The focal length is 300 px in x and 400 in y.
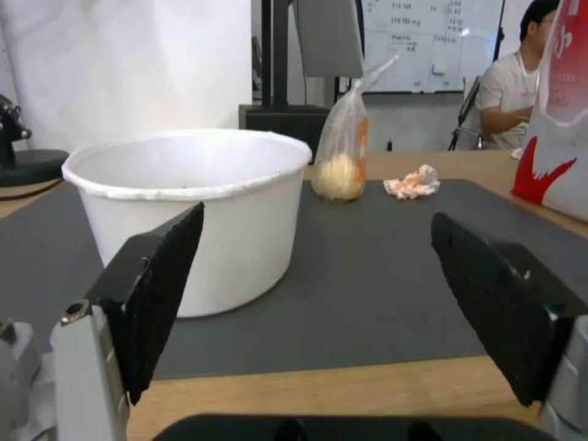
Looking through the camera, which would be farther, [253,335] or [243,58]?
[243,58]

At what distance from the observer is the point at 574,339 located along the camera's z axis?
0.242 ft

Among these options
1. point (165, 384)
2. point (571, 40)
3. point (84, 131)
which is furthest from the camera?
point (84, 131)

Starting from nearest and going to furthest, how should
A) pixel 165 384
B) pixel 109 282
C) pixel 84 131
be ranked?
pixel 109 282 → pixel 165 384 → pixel 84 131

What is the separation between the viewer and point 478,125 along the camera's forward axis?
218.0 cm

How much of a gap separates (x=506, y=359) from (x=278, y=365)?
0.151 metres

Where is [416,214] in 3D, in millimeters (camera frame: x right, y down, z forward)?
(185, -9, 444)

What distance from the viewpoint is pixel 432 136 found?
129.34 inches

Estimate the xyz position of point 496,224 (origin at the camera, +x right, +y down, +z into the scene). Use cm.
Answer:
(28.9, 0.2, 41.9)

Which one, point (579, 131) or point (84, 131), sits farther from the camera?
point (84, 131)

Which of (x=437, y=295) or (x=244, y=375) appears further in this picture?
(x=437, y=295)

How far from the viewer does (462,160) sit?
0.756 metres

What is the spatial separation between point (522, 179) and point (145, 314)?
63.2cm

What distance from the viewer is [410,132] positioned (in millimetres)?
3240

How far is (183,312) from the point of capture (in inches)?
9.32

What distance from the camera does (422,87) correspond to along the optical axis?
9.640 ft

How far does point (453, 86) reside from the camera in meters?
2.996

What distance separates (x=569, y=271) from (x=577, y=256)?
0.044m

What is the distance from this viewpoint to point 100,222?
0.217 metres

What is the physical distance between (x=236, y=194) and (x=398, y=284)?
0.590 feet

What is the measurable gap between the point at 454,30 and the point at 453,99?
1.814 ft

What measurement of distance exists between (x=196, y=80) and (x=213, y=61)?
0.181 feet

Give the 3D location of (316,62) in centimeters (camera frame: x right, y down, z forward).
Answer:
(15.4, -78.6, 193.8)
